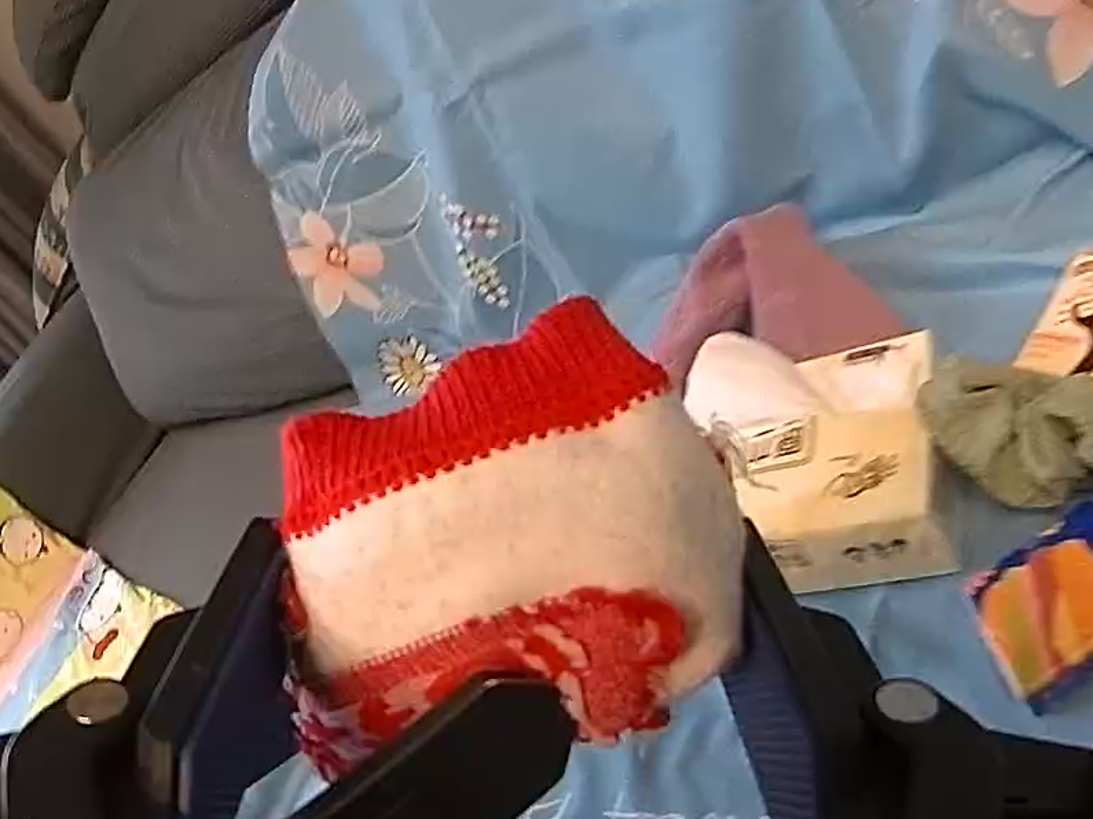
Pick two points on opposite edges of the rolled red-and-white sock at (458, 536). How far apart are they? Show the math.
Actual span ≈ 5.3 cm
Opposite edges: (287, 557), (736, 502)
Span in pixels = √((736 − 287)² + (557 − 502)²) = 452 px
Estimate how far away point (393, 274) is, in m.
0.669
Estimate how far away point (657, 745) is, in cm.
31.0
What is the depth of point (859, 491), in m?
0.273
